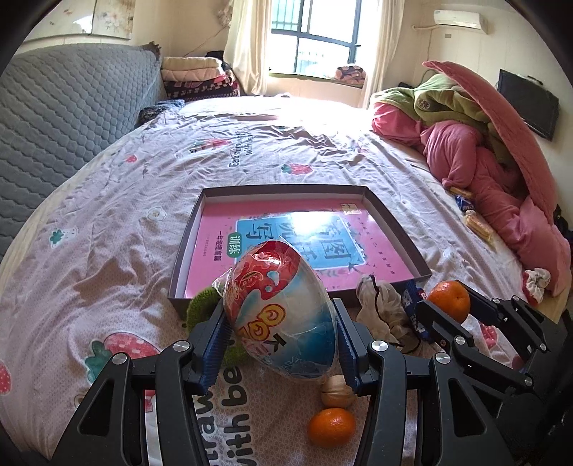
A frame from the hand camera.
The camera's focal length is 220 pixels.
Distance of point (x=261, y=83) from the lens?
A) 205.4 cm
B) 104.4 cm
A
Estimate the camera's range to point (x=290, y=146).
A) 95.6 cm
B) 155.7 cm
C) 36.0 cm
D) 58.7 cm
D
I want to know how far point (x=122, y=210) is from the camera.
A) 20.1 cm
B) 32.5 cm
B
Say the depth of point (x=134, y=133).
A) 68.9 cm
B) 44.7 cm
A
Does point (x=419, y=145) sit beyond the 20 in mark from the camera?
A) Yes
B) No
A
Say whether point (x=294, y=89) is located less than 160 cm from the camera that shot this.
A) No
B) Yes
A
